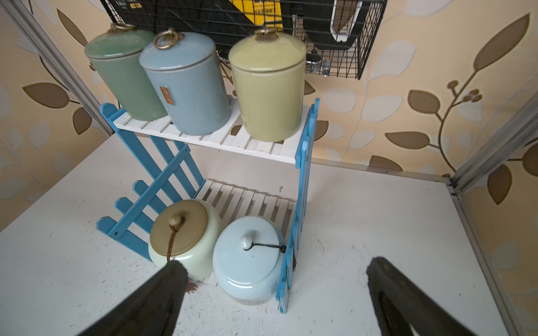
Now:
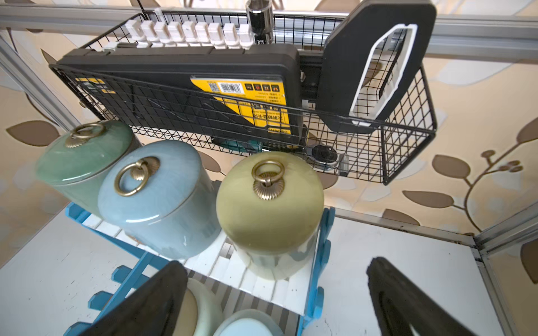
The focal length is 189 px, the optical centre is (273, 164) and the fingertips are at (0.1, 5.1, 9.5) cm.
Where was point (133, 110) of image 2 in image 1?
[154, 24]
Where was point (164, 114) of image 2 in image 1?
[181, 25]
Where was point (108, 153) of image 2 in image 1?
[141, 41]
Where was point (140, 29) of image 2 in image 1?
out of view
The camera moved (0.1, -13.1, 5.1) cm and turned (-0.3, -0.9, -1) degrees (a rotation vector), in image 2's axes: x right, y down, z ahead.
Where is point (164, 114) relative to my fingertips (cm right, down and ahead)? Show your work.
Match in image 1: (181, 25)
Lens distortion: small, but non-square pixels can throw off triangulation
Depth ≈ 20.6 cm
Right of the camera ≈ -12.0 cm
Down from the camera ≈ -5.1 cm
From the fingertips = (right, down, depth) - fingertips = (-12.0, -5.1, 20.6) - (0.1, 5.1, 9.5) = (-12.1, -10.2, 11.1) cm
Between the fingers? no
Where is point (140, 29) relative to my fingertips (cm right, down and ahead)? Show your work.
Match in image 1: out of view, so can't triangulate
Depth ≈ 18.5 cm
Right of the camera ≈ -13.1 cm
Down from the camera ≈ -12.3 cm
From the fingertips = (right, down, depth) - fingertips = (-13.1, -12.3, 18.5) - (0.1, 5.1, 9.5) = (-13.2, -17.4, 9.0) cm
Between the fingers? no
